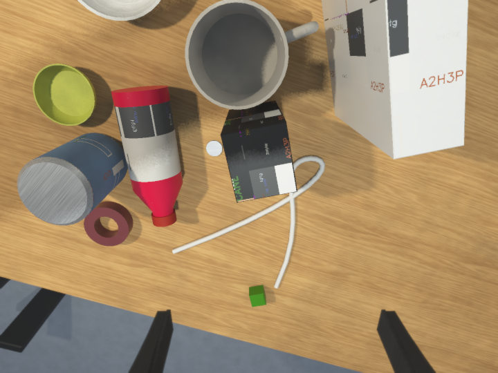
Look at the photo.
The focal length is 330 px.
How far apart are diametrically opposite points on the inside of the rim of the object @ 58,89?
roughly 6.5 cm
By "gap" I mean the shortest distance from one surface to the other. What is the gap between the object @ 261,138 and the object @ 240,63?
roughly 1.1 cm
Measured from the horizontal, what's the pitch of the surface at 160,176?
roughly 25 deg
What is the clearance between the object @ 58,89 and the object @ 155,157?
roughly 2.6 cm
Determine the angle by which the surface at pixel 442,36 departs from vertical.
roughly 90 deg
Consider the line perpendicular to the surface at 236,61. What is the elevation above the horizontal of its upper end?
roughly 90 deg
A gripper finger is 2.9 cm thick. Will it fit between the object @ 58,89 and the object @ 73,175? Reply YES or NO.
NO
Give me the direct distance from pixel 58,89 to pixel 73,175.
roughly 13.7 cm
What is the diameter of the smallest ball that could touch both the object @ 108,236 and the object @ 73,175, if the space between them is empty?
roughly 2.1 cm
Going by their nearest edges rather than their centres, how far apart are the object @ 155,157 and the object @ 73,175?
roughly 1.1 cm
